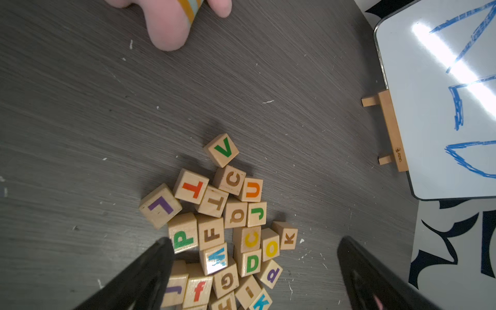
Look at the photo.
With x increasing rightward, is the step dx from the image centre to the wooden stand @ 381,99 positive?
yes
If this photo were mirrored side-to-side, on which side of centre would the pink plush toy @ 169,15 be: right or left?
right
